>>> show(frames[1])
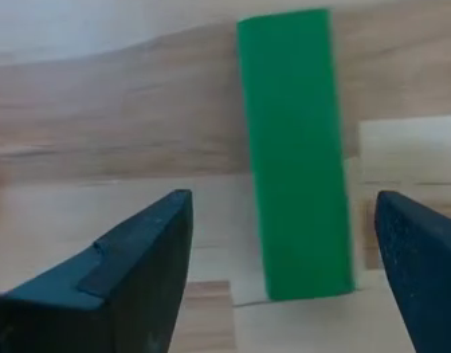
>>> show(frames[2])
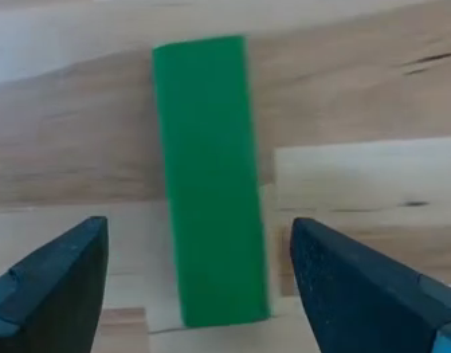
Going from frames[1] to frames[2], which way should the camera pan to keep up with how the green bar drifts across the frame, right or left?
Left.

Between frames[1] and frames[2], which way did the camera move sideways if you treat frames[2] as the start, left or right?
Left.

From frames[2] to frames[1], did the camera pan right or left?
Left.

